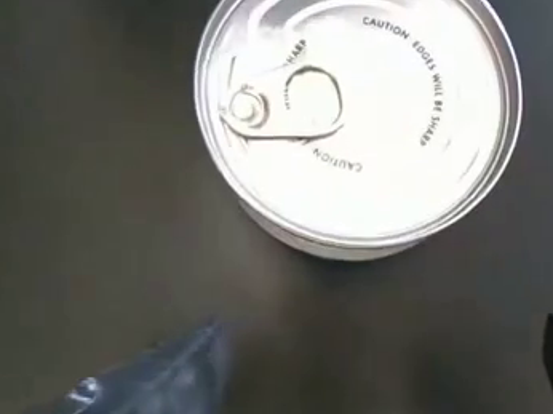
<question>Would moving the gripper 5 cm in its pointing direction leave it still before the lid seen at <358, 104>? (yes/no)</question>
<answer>No.</answer>
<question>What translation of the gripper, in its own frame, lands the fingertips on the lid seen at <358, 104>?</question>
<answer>0.9 cm left / 4.6 cm up / 3.2 cm forward.</answer>
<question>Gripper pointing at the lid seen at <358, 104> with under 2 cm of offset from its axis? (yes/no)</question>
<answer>No.</answer>
